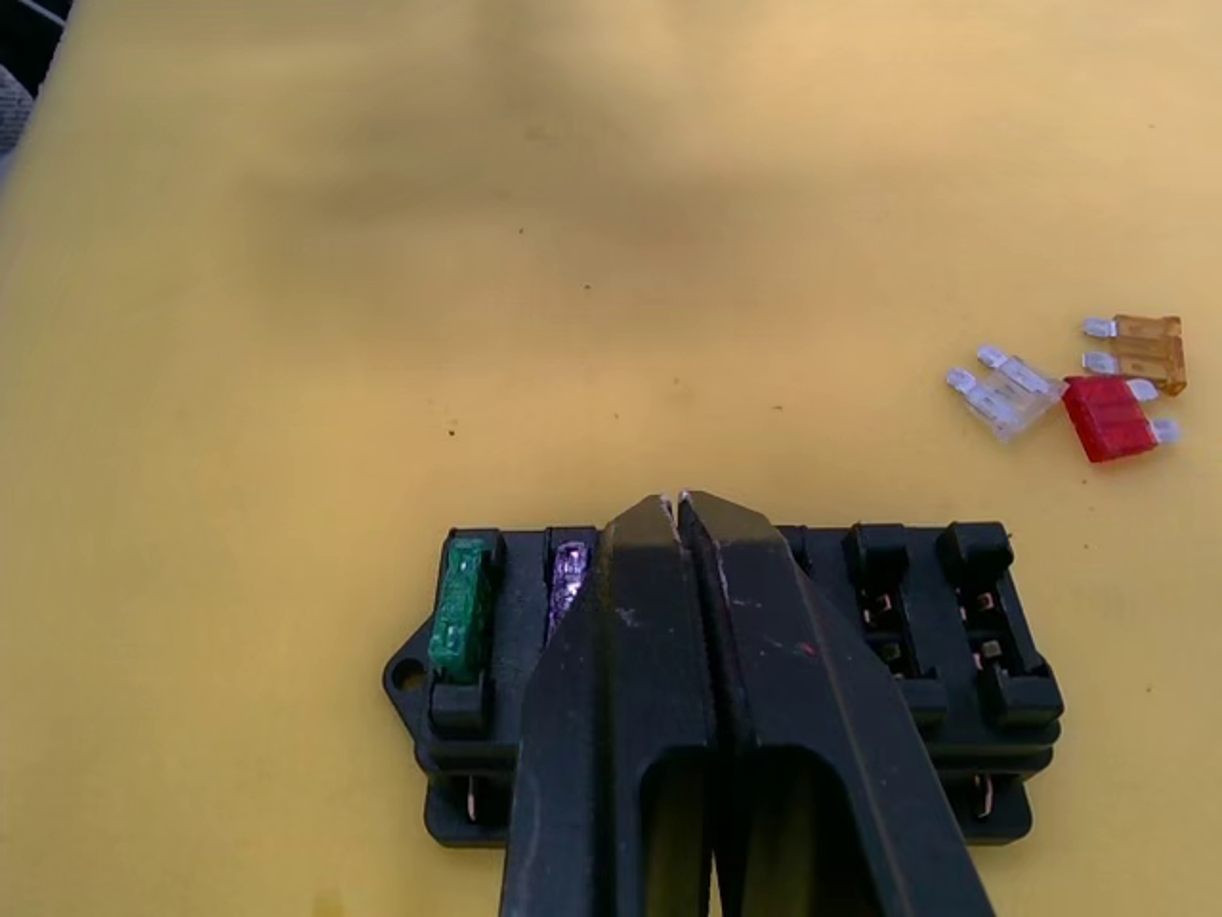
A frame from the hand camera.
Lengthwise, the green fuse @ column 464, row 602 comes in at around 0.024 m.
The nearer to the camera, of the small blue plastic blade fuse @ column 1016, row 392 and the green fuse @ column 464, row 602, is the green fuse.
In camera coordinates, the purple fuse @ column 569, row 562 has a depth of 0.133 m.
